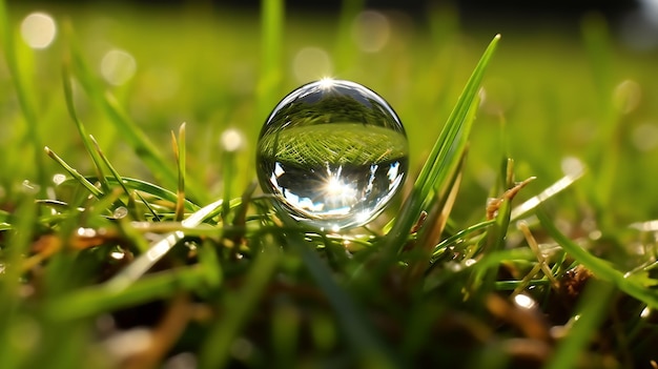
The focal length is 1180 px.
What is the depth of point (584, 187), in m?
0.177
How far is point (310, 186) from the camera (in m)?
0.135
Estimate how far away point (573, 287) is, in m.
0.131
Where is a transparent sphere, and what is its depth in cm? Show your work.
Location: (332, 155)
Edge pixels: (258, 170), (406, 138)
Size in pixels = sqrt((406 - 258)**2 + (170 - 138)**2) = 151 px
Actual size ~ 1.8 cm
Distance = focal length * actual size / size in pixels = 1180 * 1.8 / 151 = 14.1 cm
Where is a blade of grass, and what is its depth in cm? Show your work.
Location: (441, 155)
Edge pixels: (391, 255), (498, 35)
Size in pixels = sqrt((498 - 391)**2 + (255 - 35)**2) = 245 px
Actual size ~ 2.9 cm
Distance = focal length * actual size / size in pixels = 1180 * 2.9 / 245 = 14.0 cm
